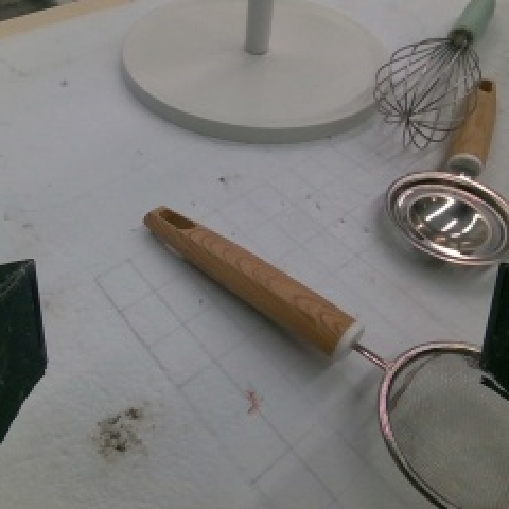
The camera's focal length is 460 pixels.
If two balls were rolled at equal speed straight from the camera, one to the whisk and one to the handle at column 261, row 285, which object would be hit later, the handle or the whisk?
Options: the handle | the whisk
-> the whisk
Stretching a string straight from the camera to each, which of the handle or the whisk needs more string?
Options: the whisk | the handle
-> the whisk
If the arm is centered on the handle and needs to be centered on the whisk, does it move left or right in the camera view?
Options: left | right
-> right
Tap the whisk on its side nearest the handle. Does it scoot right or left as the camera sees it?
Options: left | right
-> right
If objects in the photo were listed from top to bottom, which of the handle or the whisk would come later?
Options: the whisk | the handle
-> the handle
